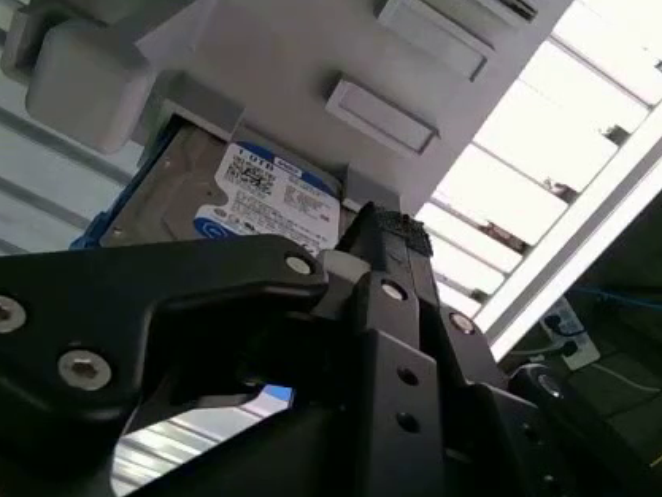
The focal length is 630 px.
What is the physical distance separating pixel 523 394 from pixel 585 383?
1.51 m

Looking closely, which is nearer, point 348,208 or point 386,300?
point 386,300

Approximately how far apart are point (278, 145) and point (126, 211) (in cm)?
13.1

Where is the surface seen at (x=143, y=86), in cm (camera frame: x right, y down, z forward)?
(-5.4, -4.7, 18.7)

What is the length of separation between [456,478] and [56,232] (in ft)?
1.11

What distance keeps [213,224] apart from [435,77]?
14.2 centimetres

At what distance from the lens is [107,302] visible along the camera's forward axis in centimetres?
8.2

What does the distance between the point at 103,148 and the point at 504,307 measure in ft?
0.89

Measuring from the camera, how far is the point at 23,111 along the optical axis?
337 mm

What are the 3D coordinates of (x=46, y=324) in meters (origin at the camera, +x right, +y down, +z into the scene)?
(-0.033, 0.009, 0.074)

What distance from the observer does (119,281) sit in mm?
87

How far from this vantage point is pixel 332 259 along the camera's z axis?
0.426 ft

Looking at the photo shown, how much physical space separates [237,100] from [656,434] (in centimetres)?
159.6

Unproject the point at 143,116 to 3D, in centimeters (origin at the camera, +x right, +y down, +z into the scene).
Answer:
(-9.1, -6.4, 31.2)

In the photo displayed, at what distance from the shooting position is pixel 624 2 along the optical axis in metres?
0.30

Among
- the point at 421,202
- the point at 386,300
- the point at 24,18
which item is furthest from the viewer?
the point at 421,202

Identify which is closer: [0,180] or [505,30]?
[505,30]

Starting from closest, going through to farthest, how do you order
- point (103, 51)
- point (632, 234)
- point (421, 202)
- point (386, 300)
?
point (386, 300) → point (103, 51) → point (421, 202) → point (632, 234)

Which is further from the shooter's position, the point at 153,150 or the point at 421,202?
the point at 421,202

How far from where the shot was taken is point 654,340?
1.38m

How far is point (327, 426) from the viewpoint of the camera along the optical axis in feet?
0.28

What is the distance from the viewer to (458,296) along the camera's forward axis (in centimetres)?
38.6

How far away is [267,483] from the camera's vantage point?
0.07 metres
